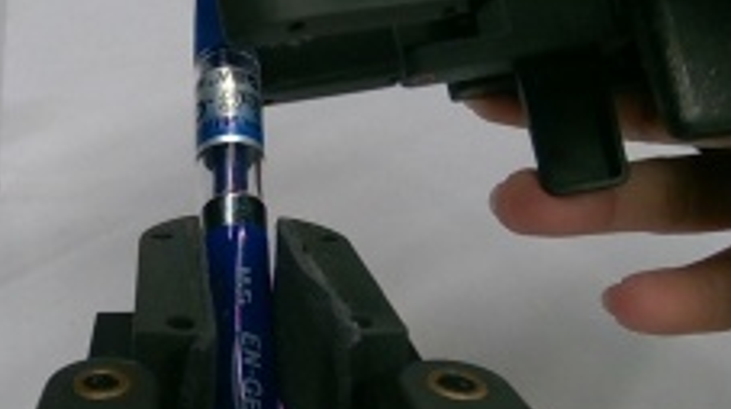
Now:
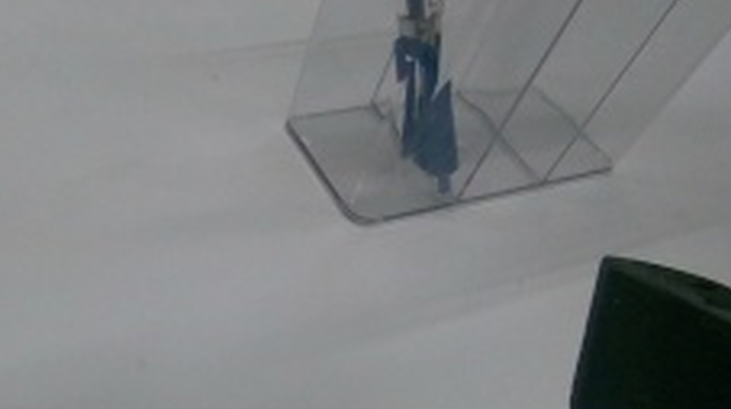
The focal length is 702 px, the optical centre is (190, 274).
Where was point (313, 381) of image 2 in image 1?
out of view
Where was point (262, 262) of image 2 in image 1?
out of view
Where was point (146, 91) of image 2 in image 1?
out of view
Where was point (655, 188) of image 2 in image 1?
[46, 203]
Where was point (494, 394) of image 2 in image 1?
out of view
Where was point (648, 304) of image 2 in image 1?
on the gripper
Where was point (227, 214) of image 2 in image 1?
out of view
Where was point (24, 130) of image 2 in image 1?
out of view
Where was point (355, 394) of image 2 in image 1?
out of view
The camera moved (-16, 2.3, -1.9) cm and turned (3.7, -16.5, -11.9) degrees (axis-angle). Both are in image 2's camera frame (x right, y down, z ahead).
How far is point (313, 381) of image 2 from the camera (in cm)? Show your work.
In image 1: out of view, so can't triangulate
Estimated depth ≈ 20.2 cm
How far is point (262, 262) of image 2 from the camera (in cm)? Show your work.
In image 1: out of view, so can't triangulate
Estimated depth ≈ 22.7 cm
